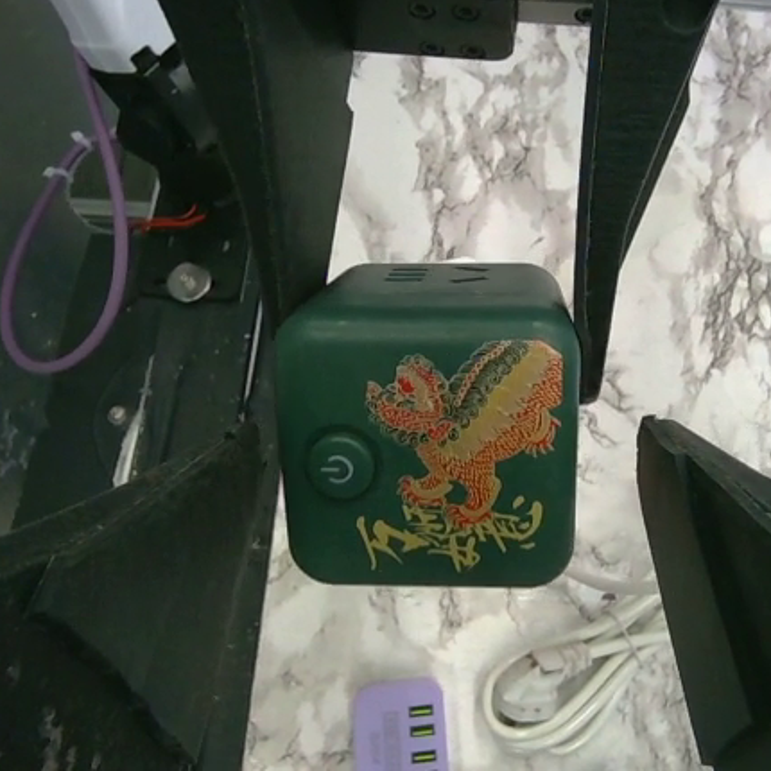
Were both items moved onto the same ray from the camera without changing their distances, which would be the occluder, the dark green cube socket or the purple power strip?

the dark green cube socket

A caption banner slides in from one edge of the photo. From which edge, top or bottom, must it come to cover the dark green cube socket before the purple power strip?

top

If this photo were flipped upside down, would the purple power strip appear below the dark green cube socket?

no

